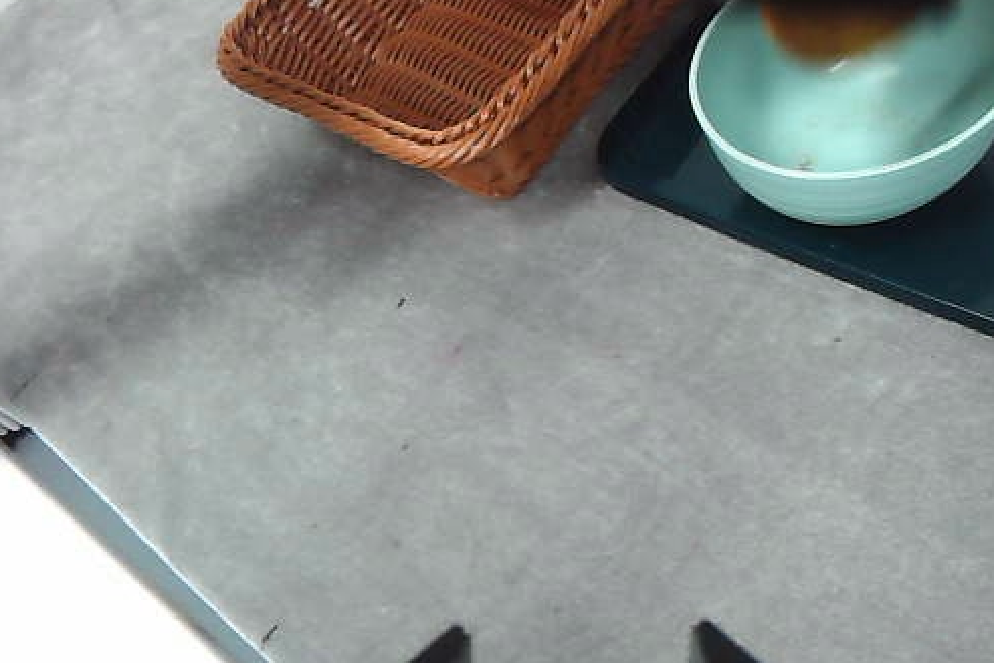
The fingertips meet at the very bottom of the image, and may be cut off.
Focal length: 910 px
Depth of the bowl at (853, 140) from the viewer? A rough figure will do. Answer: About 38 cm
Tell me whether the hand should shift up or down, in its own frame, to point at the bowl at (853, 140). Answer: Up
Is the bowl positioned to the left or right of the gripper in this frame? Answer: Right
